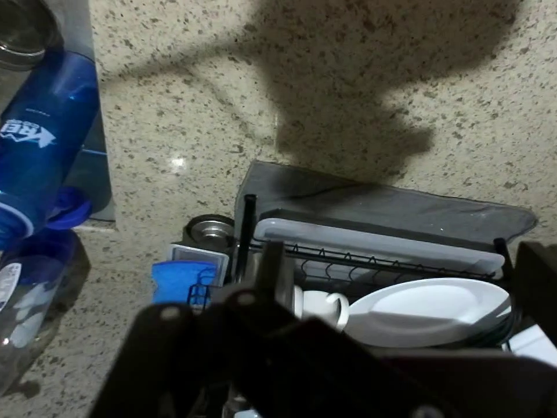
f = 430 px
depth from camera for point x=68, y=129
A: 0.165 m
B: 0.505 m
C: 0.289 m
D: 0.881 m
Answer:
B
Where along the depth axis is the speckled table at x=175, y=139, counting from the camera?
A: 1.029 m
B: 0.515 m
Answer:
B
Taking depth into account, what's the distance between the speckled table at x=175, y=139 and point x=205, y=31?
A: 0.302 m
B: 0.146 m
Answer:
B
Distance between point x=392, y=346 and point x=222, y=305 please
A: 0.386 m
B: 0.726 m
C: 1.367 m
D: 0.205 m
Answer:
B
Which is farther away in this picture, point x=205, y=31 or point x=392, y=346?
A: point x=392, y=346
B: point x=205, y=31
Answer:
A
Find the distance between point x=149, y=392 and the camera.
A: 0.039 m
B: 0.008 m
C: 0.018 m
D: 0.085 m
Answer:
D
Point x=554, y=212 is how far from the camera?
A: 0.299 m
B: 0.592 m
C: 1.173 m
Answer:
B
